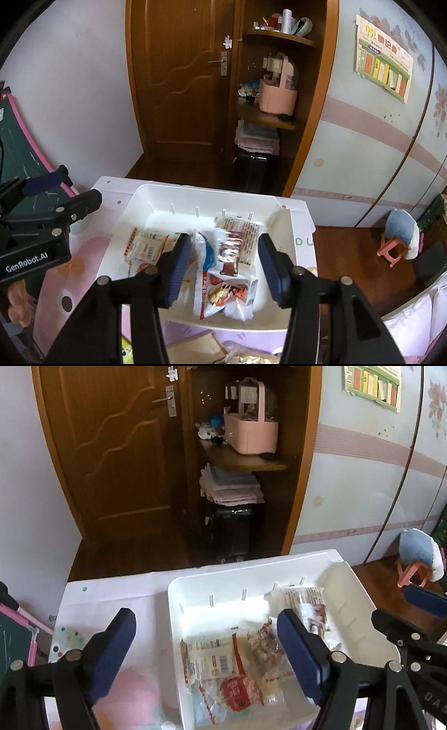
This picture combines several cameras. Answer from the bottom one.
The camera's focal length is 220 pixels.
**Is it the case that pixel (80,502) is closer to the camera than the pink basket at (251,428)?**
nope

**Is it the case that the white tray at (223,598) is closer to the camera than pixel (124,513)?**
yep

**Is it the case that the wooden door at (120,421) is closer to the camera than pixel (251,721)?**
nope

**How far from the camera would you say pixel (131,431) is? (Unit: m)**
The depth is 1.056 m.

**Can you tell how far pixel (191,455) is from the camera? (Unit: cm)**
123.2 cm, roughly.

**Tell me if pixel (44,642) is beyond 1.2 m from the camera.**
nope

